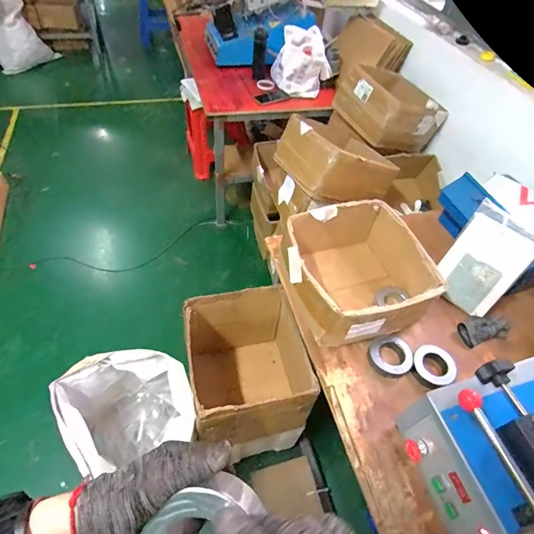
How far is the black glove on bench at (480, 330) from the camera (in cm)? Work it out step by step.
Edges: (460, 337), (506, 322)
Real size ≈ 13.4 cm
Size in pixels = √((506 - 460)² + (337 - 322)²) = 48 px
Focal length ≈ 360 px
Distance from the camera = focal length · real size / size in pixels = 360 · 13.4 / 48 = 100.5 cm
